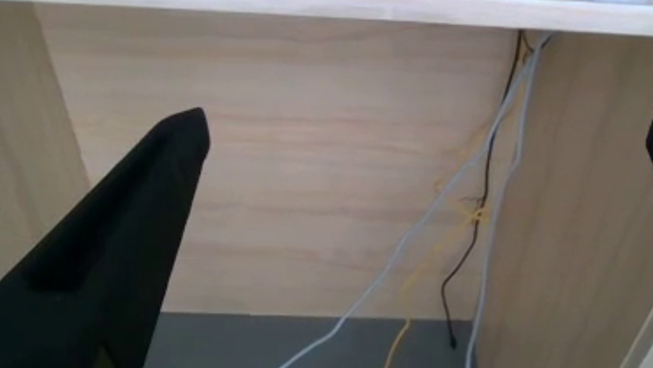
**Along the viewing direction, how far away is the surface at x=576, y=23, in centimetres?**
30.0

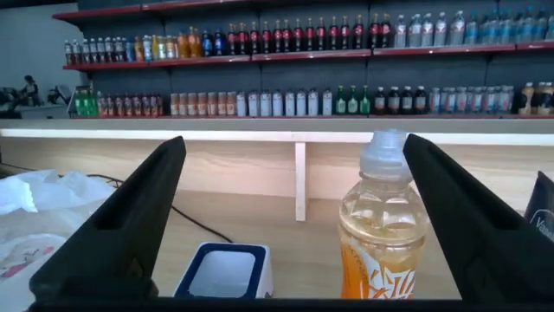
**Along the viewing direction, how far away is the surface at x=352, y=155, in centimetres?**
52.9

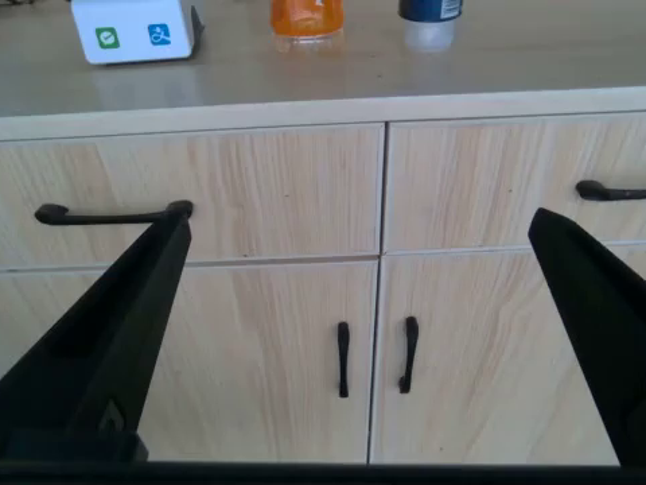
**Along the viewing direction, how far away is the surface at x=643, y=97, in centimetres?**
27.7

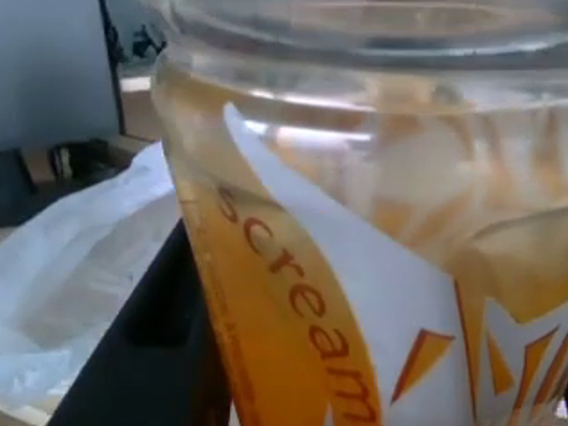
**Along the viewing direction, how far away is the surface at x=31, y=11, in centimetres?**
85.6

